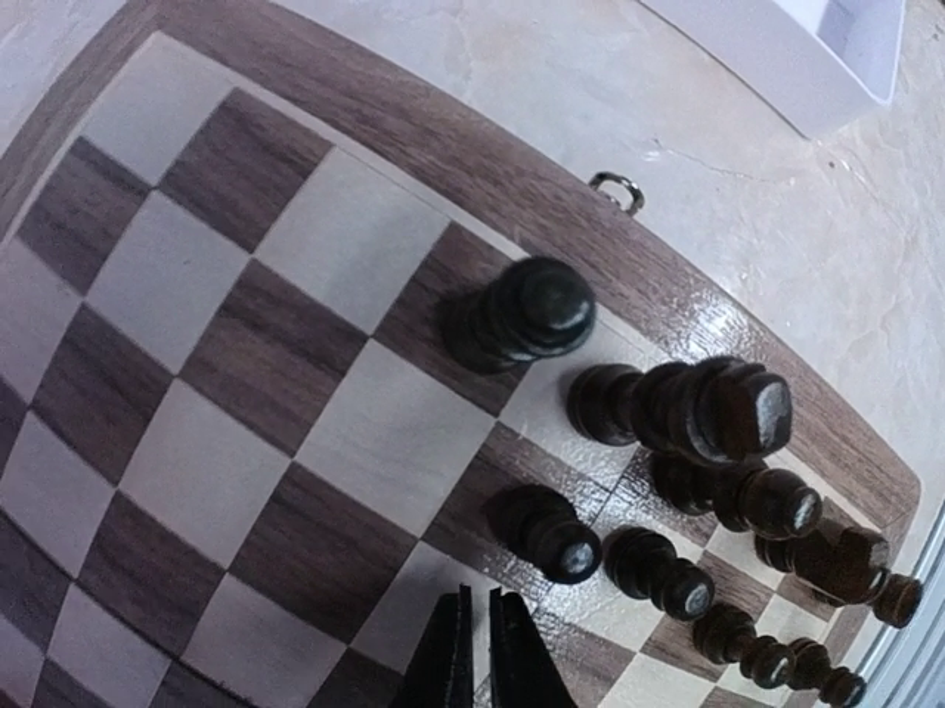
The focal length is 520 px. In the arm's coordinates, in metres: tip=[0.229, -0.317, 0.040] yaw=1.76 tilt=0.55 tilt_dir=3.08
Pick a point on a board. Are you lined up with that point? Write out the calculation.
Board: pixel (222, 339)
Going straight down, the gripper lands at: (474, 596)
Gap right in the image ≈ -0.051 m
Gap up in the image ≈ 0.054 m
Image right, in the arm's axes = (cos(yaw), sin(yaw)) = (cos(1.76), sin(1.76)) = (-0.188, 0.982)
Image up, in the arm's axes = (-sin(yaw), cos(yaw)) = (-0.982, -0.188)
Move = gap right × image right + gap up × image up = -0.051 × (-0.188, 0.982) + 0.054 × (-0.982, -0.188) = (-0.043, -0.060) m
Target = tip + move = (0.229, -0.317) + (-0.043, -0.060) = (0.186, -0.377) m
Distance to move = √((-0.043)² + (-0.060)²) = 0.074 m
Lined up (within 0.02 m)? 0.074 ≥ 0.02, so no
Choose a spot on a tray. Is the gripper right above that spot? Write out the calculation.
Tray: pixel (827, 59)
Going straight down, the gripper lands at: (474, 596)
Gap right in the image ≈ 0.110 m
Gap up in the image ≈ 0.139 m
Image right, in the arm's axes = (cos(yaw), sin(yaw)) = (cos(1.76), sin(1.76)) = (-0.188, 0.982)
Image up, in the arm's axes = (-sin(yaw), cos(yaw)) = (-0.982, -0.188)
Move = gap right × image right + gap up × image up = 0.110 × (-0.188, 0.982) + 0.139 × (-0.982, -0.188) = (-0.157, 0.082) m
Target = tip + move = (0.229, -0.317) + (-0.157, 0.082) = (0.072, -0.235) m
Distance to move = √((-0.157)² + 0.082²) = 0.177 m
Lined up (within 0.02 m)? 0.177 ≥ 0.02, so no
